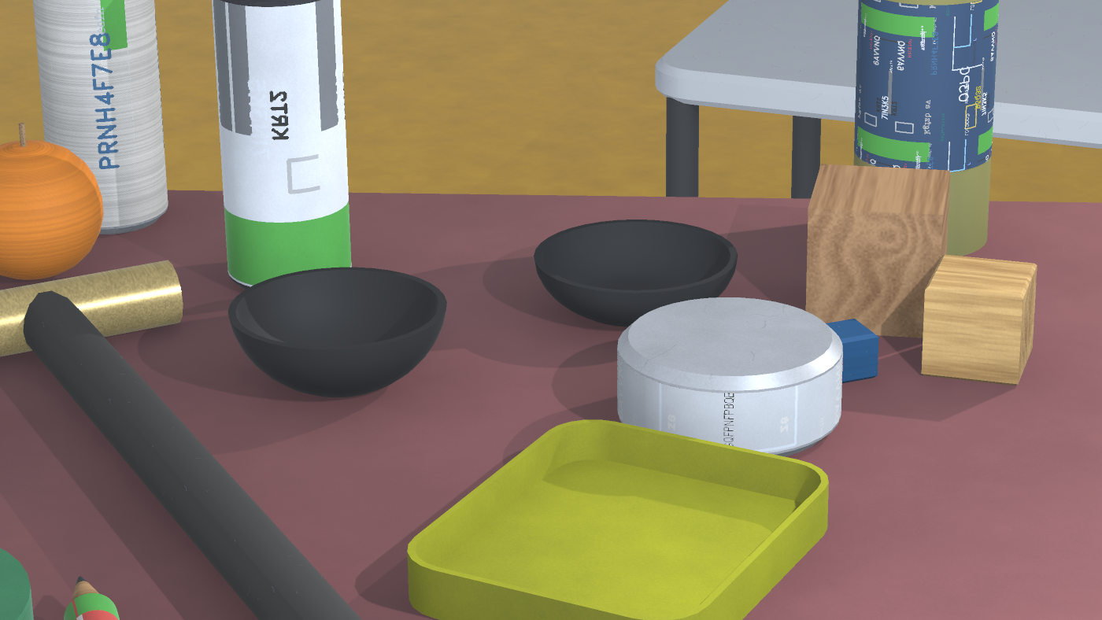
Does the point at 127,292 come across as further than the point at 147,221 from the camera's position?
No

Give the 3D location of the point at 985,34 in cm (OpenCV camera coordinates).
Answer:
(18.5, -11.7, 120.1)

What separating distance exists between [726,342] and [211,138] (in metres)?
2.660

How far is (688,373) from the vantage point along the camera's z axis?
1.032m

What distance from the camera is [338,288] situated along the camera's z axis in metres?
1.144

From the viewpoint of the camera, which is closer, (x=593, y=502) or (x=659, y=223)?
(x=593, y=502)

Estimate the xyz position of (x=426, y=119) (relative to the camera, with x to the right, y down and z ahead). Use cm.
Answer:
(-16.4, -25.0, 371.6)

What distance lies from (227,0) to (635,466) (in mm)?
273

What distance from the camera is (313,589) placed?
2.949 ft

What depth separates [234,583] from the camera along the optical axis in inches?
36.61

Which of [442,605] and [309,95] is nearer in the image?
[442,605]

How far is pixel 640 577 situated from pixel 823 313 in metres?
0.234

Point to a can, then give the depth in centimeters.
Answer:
(732, 374), 103.0 centimeters

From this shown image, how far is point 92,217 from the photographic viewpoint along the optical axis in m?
1.206

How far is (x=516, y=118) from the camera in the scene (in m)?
3.718

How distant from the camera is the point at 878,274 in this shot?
3.747 ft

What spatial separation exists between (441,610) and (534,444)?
0.103 metres

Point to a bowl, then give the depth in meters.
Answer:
[633, 267], 1.205 meters

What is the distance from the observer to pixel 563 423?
40.63 inches
